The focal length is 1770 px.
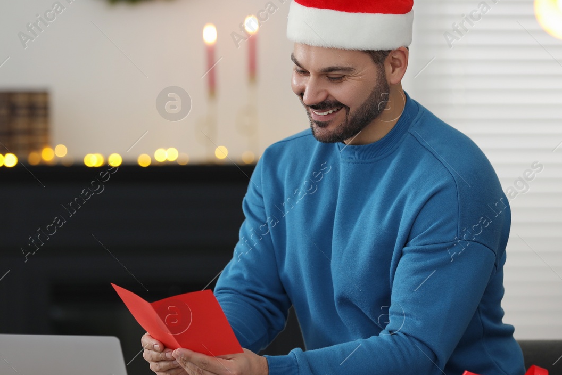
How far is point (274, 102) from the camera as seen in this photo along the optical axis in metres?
6.16

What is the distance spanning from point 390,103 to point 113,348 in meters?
1.18

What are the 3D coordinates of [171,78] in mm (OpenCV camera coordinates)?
(-374, -372, 6021)

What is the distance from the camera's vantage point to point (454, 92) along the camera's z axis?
251 inches

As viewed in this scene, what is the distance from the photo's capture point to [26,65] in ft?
19.4

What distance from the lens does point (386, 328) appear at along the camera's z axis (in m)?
2.77

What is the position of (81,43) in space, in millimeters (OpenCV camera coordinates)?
(-671, -485, 5960)

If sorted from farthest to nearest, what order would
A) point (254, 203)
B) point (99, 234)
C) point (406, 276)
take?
point (99, 234) > point (254, 203) > point (406, 276)

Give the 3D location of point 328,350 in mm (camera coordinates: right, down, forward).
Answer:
(72, 250, 2712)

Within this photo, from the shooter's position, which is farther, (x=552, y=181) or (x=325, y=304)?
(x=552, y=181)

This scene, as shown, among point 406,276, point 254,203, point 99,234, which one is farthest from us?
point 99,234

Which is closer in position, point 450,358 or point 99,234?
point 450,358

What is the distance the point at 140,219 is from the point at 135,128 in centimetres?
48

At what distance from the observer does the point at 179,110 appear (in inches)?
237

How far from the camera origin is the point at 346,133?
3.14 meters

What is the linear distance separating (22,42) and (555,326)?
2.16 m

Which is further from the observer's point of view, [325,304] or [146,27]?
[146,27]

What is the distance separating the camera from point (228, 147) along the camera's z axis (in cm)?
609

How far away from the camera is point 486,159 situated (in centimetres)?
298

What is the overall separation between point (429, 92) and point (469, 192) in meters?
3.49

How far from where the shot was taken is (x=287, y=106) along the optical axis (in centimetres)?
616

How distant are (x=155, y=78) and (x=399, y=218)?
314cm

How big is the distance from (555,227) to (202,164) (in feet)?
5.01
